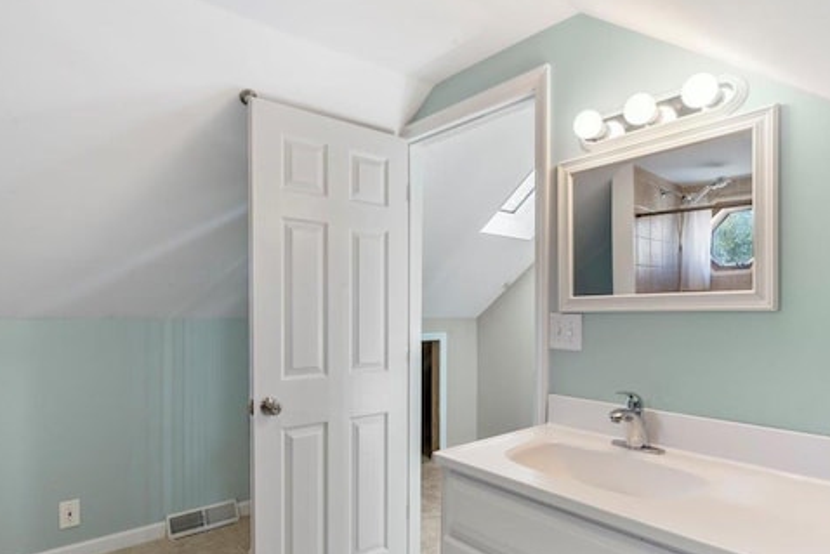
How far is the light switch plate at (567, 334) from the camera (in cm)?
157.3
